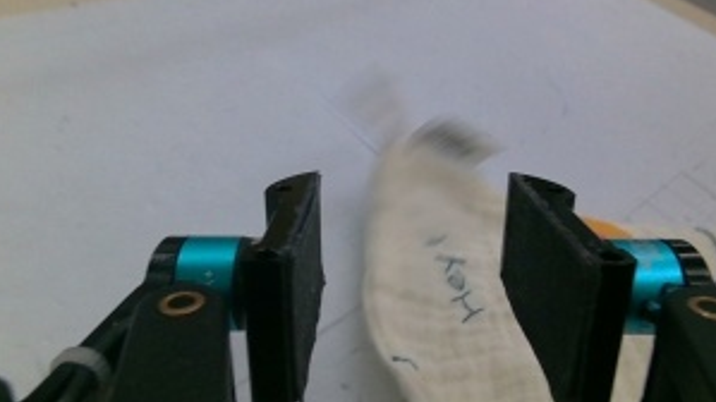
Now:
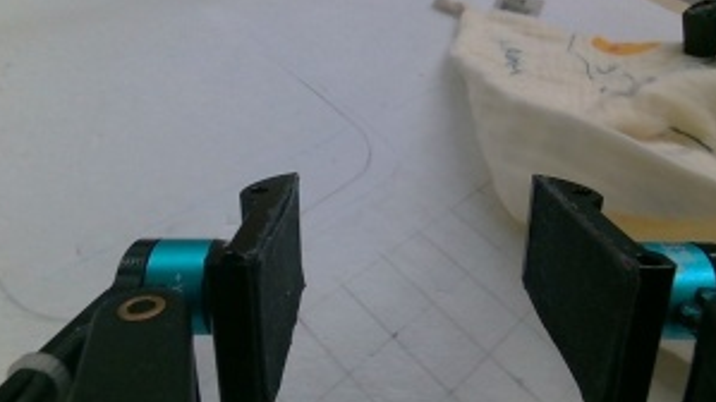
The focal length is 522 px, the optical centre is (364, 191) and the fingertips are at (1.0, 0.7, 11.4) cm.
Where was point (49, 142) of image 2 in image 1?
[104, 210]
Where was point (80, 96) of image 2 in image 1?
[136, 156]
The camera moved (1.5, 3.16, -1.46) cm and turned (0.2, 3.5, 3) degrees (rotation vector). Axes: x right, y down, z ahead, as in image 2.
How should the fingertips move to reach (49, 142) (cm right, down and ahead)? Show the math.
Match in image 1: (104, 210)
Lens distortion: small
Without the rotation = (104, 210) rotated by (-0.2, -3.5, -3) degrees = (64, 227)
Shift in y = 227 - 142 = 85 px
Pixels from centre = 227 - 191 = 36 px
Depth = (focal length * move down - pixels from centre * move ahead) / shift = (522 * 3.16 - 36 * (-1.46)) / 85 = (1649.52 - (-52.56)) / 85 = 1702.08 / 85 = 20.0 cm
Right of the camera = (x - centre x) * depth / focal length = (49 - 364) * 20.0 / 522 = -12.1 cm
Down from the camera = (y - centre y) * depth / focal length = (142 - 191) * 20.0 / 522 = -1.9 cm
Offset = (right, down, depth) - fingertips = (-12.1, -1.9, 20.0) - (1.0, 0.7, 11.4) = (-13.1, -2.6, 8.6) cm
Would the fingertips close on that exact spot? no
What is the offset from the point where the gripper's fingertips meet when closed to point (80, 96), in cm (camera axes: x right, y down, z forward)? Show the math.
Match in image 1: (136, 156)
Lens distortion: small
Without the rotation = (136, 156) rotated by (-0.2, -3.5, -3) degrees = (95, 170)
Shift in y = 170 - 96 = 74 px
Pixels from centre = 170 - 191 = -21 px
Depth = (focal length * move down - pixels from centre * move ahead) / shift = (522 * 3.16 - (-21) * (-1.46)) / 74 = (1649.52 - 30.66) / 74 = 1618.86 / 74 = 21.9 cm
Right of the camera = (x - centre x) * depth / focal length = (80 - 364) * 21.9 / 522 = -11.9 cm
Down from the camera = (y - centre y) * depth / focal length = (96 - 191) * 21.9 / 522 = -4.0 cm
Offset = (right, down, depth) - fingertips = (-11.9, -4.0, 21.9) - (1.0, 0.7, 11.4) = (-12.9, -4.7, 10.5) cm
Would the fingertips close on that exact spot? no
